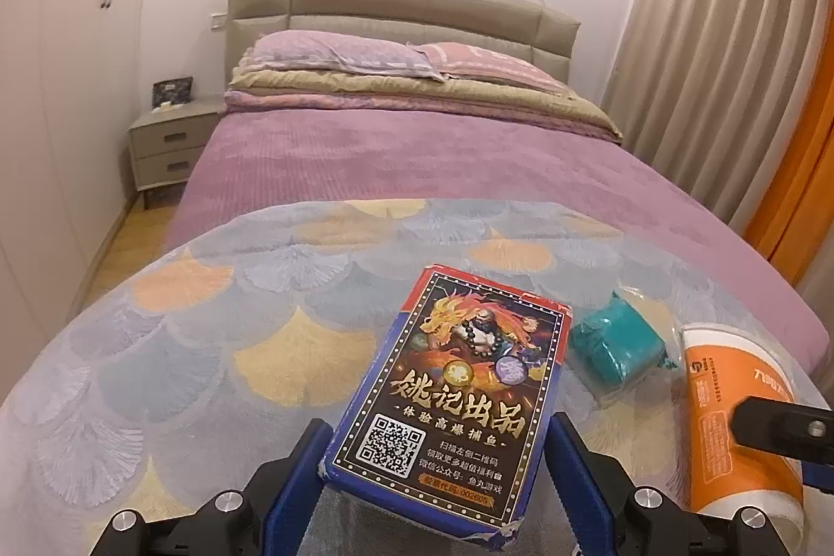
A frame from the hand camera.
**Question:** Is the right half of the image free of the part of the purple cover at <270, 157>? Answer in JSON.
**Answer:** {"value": "yes"}

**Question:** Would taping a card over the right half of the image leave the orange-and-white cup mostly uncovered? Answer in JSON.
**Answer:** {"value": "no"}

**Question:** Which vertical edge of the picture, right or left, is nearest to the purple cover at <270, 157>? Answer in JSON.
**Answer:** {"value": "left"}

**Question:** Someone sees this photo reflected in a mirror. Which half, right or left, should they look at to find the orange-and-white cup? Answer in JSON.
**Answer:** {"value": "left"}

